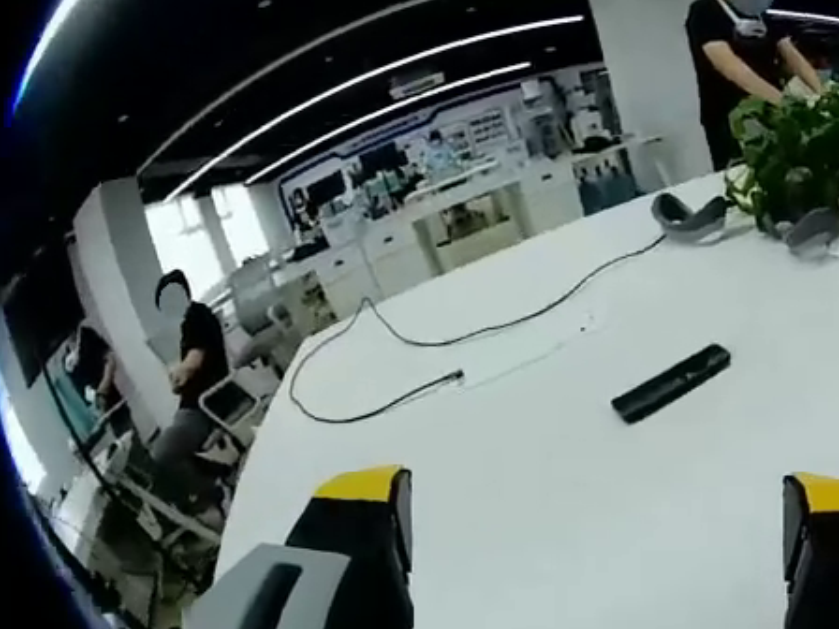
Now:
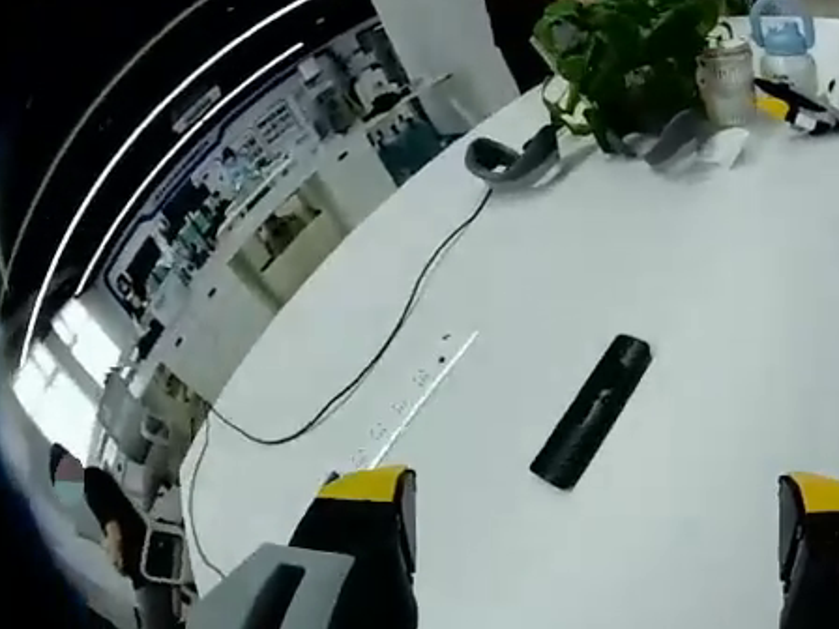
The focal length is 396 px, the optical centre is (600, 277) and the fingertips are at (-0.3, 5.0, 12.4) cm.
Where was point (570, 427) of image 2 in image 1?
[652, 387]
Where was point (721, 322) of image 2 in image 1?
[792, 357]
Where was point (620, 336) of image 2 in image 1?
[714, 344]
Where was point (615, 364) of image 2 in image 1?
[703, 360]
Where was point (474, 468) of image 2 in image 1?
[569, 397]
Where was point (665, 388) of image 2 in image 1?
[731, 385]
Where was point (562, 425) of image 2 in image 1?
[647, 384]
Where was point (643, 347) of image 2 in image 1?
[726, 356]
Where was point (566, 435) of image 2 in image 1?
[647, 390]
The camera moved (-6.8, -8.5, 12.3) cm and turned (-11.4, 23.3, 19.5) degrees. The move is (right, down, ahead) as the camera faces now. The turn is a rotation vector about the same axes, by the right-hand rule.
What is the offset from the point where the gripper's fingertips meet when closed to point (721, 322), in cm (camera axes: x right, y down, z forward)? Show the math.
Same point in image 1: (792, 357)
Lens distortion: too large to triangulate
Depth ≈ 35.3 cm
Right of the camera ≈ 11.2 cm
Down from the camera ≈ 4.2 cm
From the fingertips = (right, down, depth) - fingertips = (11.2, 4.2, 35.3) - (-0.3, 5.0, 12.4) = (11.5, -0.8, 22.9) cm
If I closed now, would that point be between the fingertips? no
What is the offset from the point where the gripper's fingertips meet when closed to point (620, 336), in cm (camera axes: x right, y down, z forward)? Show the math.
Same point in image 1: (714, 344)
Lens distortion: small
With the camera's turn undone = (714, 344) rotated by (11.4, -23.3, -19.5) degrees = (554, 251)
Shift in y = 251 - 336 = -85 px
Pixels from centre = 251 - 277 = -26 px
Depth = (focal length * move down - pixels from centre * move ahead) / shift = (396 * (-8.5) - (-26) * 12.3) / (-85) = (-3366 - (-319.8)) / (-85) = -3046.2 / (-85) = 35.8 cm
Right of the camera = (x - centre x) * depth / focal length = (620 - 600) * 35.8 / 396 = 1.8 cm
Down from the camera = (y - centre y) * depth / focal length = (336 - 277) * 35.8 / 396 = 5.3 cm
From the fingertips = (right, down, depth) - fingertips = (1.8, 5.3, 35.8) - (-0.3, 5.0, 12.4) = (2.1, 0.3, 23.4) cm
If I closed now, would that point be between the fingertips? no
